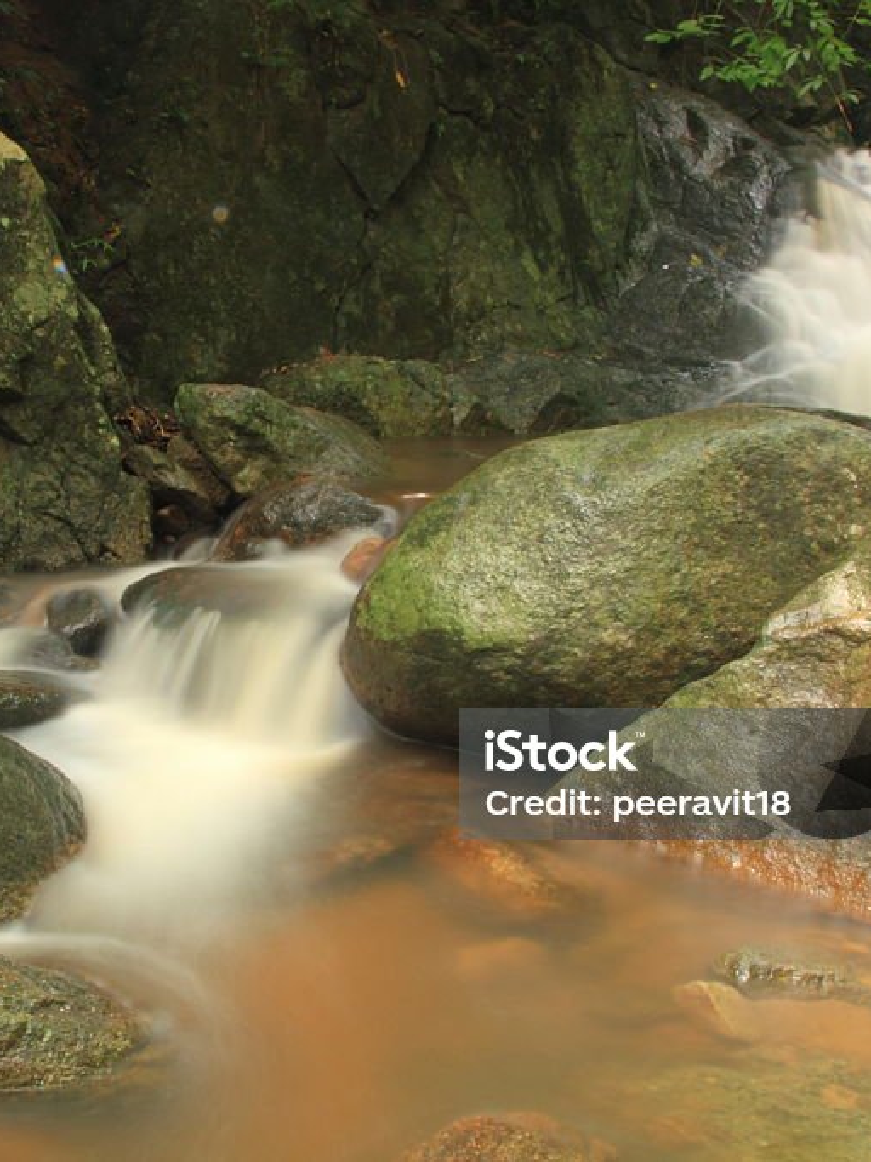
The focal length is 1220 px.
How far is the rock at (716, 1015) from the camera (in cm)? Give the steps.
Edge pixels: (677, 986), (757, 1037)
True size: about 27.5 cm
Apparent size = sqrt((757 - 677)^2 + (1037 - 986)^2) = 95 px
Depth = focal length * true size / apparent size = 1220 * 27.5 / 95 = 353.2 cm
